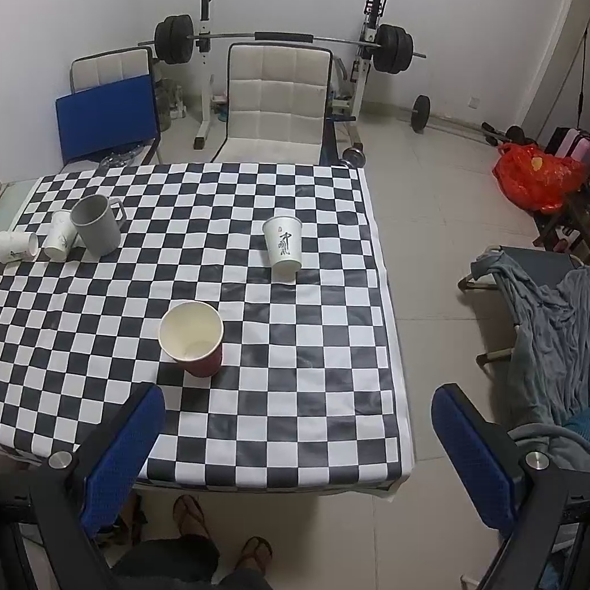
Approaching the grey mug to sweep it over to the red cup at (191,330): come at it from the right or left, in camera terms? left
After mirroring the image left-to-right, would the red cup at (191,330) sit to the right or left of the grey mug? left
